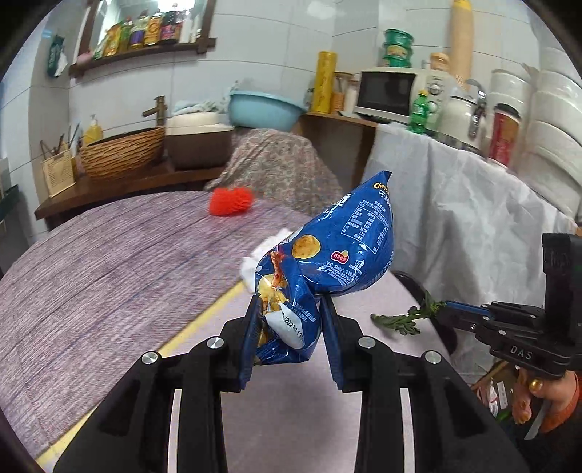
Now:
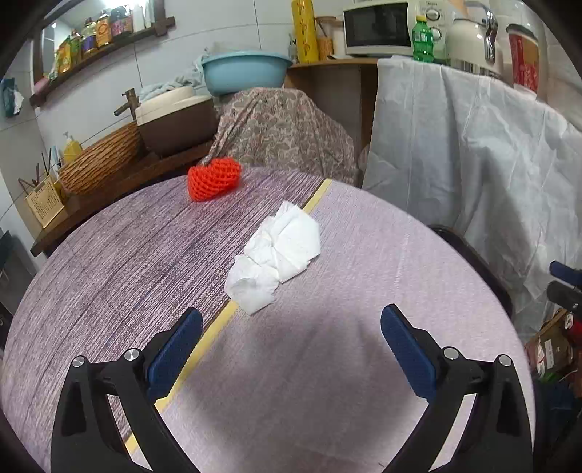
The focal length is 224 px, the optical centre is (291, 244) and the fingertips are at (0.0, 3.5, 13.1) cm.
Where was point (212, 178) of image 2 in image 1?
[232, 200]
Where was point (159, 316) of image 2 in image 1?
[182, 286]
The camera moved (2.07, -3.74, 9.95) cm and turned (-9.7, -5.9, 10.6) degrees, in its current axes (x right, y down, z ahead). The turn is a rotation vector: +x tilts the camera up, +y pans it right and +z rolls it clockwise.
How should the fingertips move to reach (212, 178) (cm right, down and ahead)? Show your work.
Same point in image 1: (232, 200)
Lens distortion: too large to triangulate
Estimated depth ≈ 27.7 cm
Right of the camera ≈ -10.5 cm
Down from the camera ≈ -8.9 cm
Offset = (right, down, depth) - fingertips = (-10.5, -8.9, 27.7) - (0.0, 3.5, 13.1) = (-10.5, -12.4, 14.6) cm
Between the fingers? no
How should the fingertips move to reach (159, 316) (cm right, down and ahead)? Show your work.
Same point in image 1: (182, 286)
Lens distortion: too large to triangulate
Estimated depth ≈ 17.6 cm
Right of the camera ≈ -12.3 cm
Down from the camera ≈ 6.7 cm
Offset = (right, down, depth) - fingertips = (-12.3, 6.7, 17.6) - (0.0, 3.5, 13.1) = (-12.3, 3.2, 4.5) cm
Between the fingers? no
